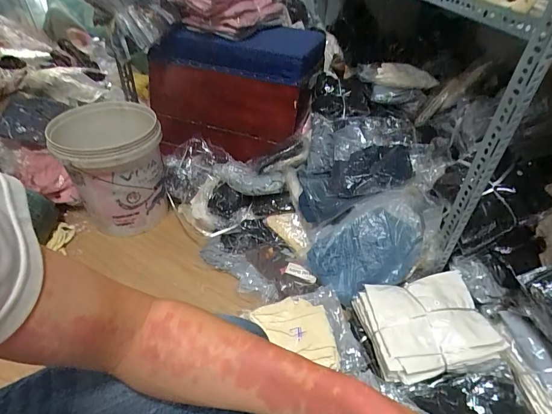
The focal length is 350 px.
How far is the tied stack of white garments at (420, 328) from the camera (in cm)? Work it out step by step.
Opposite edges: (381, 375), (498, 331)
Actual span ≈ 29.5 cm
Span in pixels = √((498 − 381)² + (375 − 331)²) = 125 px
Distance from the camera = focal length × actual span ÷ span in pixels = 350 × 29.5 ÷ 125 = 82.6 cm
